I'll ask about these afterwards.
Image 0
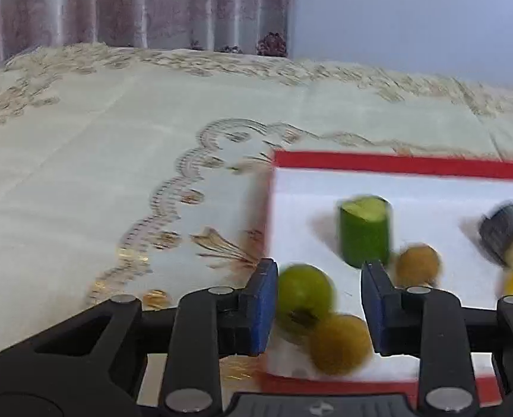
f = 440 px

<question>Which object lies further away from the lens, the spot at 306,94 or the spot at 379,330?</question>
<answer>The spot at 306,94.</answer>
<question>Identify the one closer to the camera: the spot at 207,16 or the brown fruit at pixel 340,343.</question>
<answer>The brown fruit at pixel 340,343.</answer>
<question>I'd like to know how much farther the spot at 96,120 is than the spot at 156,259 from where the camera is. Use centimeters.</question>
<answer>15.9 centimetres.</answer>
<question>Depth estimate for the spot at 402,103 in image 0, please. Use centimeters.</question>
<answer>48.9 centimetres.</answer>
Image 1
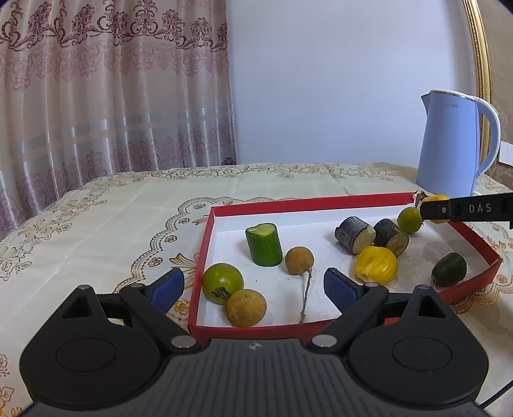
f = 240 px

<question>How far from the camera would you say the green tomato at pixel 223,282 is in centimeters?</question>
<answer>18.1 centimetres.</answer>
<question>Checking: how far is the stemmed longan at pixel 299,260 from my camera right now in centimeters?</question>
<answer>21.4 centimetres.</answer>
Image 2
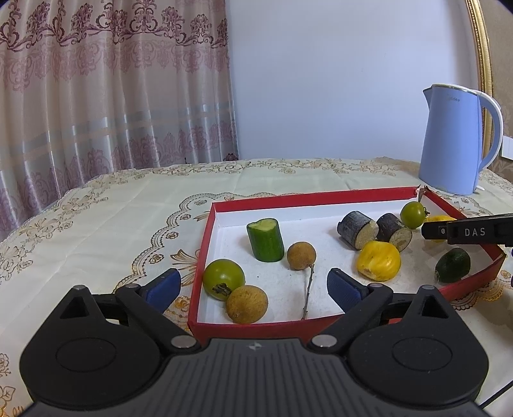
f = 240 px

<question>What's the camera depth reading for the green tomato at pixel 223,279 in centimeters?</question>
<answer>17.9 centimetres.</answer>
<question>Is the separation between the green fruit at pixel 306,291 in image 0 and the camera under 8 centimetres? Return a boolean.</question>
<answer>False</answer>
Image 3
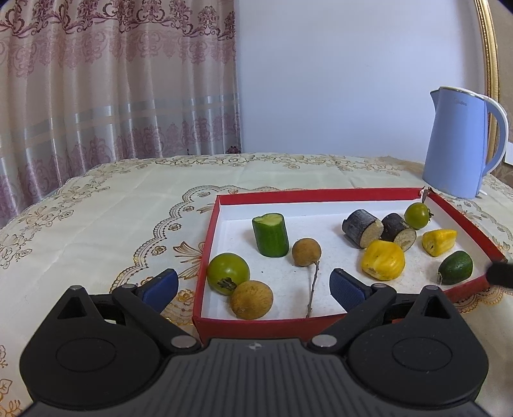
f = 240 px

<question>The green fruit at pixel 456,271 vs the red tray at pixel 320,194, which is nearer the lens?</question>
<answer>The green fruit.</answer>
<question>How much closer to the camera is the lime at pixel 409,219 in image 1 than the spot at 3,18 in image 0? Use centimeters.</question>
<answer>44.2 centimetres.</answer>
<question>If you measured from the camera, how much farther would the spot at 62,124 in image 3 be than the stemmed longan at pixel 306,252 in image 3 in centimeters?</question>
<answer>36.0 centimetres.</answer>
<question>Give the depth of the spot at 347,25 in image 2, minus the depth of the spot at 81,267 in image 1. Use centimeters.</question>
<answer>56.1 centimetres.</answer>
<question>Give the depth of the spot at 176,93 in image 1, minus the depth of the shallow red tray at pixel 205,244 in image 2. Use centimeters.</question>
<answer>74.5 centimetres.</answer>
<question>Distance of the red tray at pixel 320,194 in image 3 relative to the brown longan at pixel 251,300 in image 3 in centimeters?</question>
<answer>18.8 centimetres.</answer>
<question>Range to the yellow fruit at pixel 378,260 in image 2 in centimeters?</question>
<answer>19.4 centimetres.</answer>
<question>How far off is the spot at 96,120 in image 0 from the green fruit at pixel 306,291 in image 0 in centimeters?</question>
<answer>31.8 centimetres.</answer>
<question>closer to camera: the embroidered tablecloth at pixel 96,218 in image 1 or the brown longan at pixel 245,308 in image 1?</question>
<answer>The brown longan.</answer>
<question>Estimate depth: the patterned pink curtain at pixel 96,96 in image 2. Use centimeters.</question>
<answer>63.8 centimetres.</answer>
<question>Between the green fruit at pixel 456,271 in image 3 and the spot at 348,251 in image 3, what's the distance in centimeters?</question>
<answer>12.1 centimetres.</answer>
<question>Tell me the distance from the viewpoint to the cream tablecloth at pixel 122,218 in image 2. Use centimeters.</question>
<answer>35.3 centimetres.</answer>
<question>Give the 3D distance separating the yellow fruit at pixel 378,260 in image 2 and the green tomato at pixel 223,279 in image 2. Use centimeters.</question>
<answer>13.7 centimetres.</answer>
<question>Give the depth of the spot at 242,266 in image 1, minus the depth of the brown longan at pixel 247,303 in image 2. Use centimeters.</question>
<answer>8.1 centimetres.</answer>
